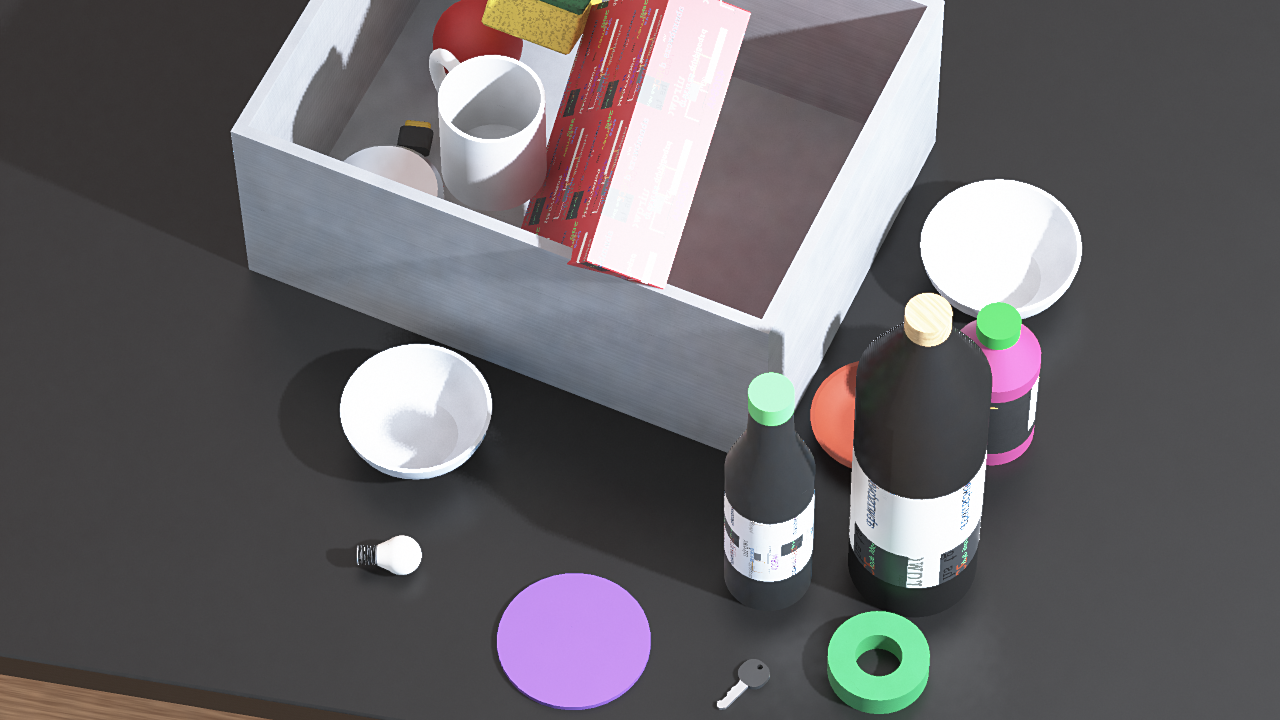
What's the as-the-crow-flies distance from pixel 476,250 to the bottle located at 769,502 in feet? A rough figure will do. Leave out the unit. 1
In three-dimensional space, how far apart are the box located at 635,132 and the bulb located at 392,555 in feet? A rough figure will do. Leave out the unit. 1
I'd like the distance from the camera to the bulb located at 392,555. (Unit: feet) A rough figure will do. Leave out the unit. 12
